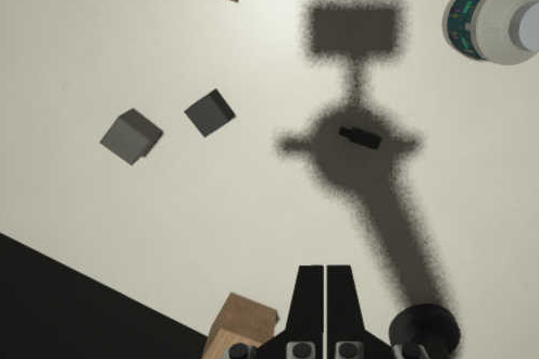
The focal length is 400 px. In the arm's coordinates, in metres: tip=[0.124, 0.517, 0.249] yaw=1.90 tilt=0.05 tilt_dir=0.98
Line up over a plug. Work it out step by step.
Plug: pixel (361, 137)
Where the gripper would land: (315, 101)
Offset right in the picture ≈ 0.045 m
Offset up in the picture ≈ -0.033 m
Picture right, in the arm's axes = (cos(yaw), sin(yaw)) = (cos(1.90), sin(1.90)) = (-0.323, 0.946)
Picture up, in the arm's axes = (-sin(yaw), cos(yaw)) = (-0.946, -0.323)
Move = offset right × picture right + offset up × picture up = 0.045 × (-0.323, 0.946) + (-0.033) × (-0.946, -0.323) = (0.017, 0.053) m
Target = tip + move = (0.124, 0.517) + (0.017, 0.053) = (0.141, 0.570) m
Length of the move = √(0.017² + 0.053²) = 0.056 m
Lined up to begin with (within 0.02 m)? 0.056 ≥ 0.02, so no
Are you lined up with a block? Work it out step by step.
Block: pixel (130, 136)
Where the gripper would land: (315, 101)
Offset right in the picture ≈ -0.168 m
Offset up in the picture ≈ -0.023 m
Picture right, in the arm's axes = (cos(yaw), sin(yaw)) = (cos(1.90), sin(1.90)) = (-0.323, 0.946)
Picture up, in the arm's axes = (-sin(yaw), cos(yaw)) = (-0.946, -0.323)
Move = offset right × picture right + offset up × picture up = -0.168 × (-0.323, 0.946) + (-0.023) × (-0.946, -0.323) = (0.076, -0.151) m
Target = tip + move = (0.124, 0.517) + (0.076, -0.151) = (0.200, 0.366) m
Length of the move = √(0.076² + (-0.151)²) = 0.169 m
Lined up (within 0.02 m)? 0.169 ≥ 0.02, so no
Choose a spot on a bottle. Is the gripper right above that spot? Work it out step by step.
Bottle: pixel (503, 21)
Where the gripper would land: (315, 101)
Offset right in the picture ≈ 0.128 m
Offset up in the picture ≈ 0.075 m
Picture right, in the arm's axes = (cos(yaw), sin(yaw)) = (cos(1.90), sin(1.90)) = (-0.323, 0.946)
Picture up, in the arm's axes = (-sin(yaw), cos(yaw)) = (-0.946, -0.323)
Move = offset right × picture right + offset up × picture up = 0.128 × (-0.323, 0.946) + 0.075 × (-0.946, -0.323) = (-0.112, 0.097) m
Target = tip + move = (0.124, 0.517) + (-0.112, 0.097) = (0.012, 0.614) m
Length of the move = √((-0.112)² + 0.097²) = 0.148 m
Lined up (within 0.02 m)? 0.148 ≥ 0.02, so no
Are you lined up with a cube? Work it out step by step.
Cube: pixel (210, 113)
Where the gripper would land: (315, 101)
Offset right in the picture ≈ -0.096 m
Offset up in the picture ≈ -0.004 m
Picture right, in the arm's axes = (cos(yaw), sin(yaw)) = (cos(1.90), sin(1.90)) = (-0.323, 0.946)
Picture up, in the arm's axes = (-sin(yaw), cos(yaw)) = (-0.946, -0.323)
Move = offset right × picture right + offset up × picture up = -0.096 × (-0.323, 0.946) + (-0.004) × (-0.946, -0.323) = (0.035, -0.090) m
Target = tip + move = (0.124, 0.517) + (0.035, -0.090) = (0.159, 0.427) m
Length of the move = √(0.035² + (-0.090)²) = 0.097 m
Lined up (within 0.02 m)? 0.097 ≥ 0.02, so no
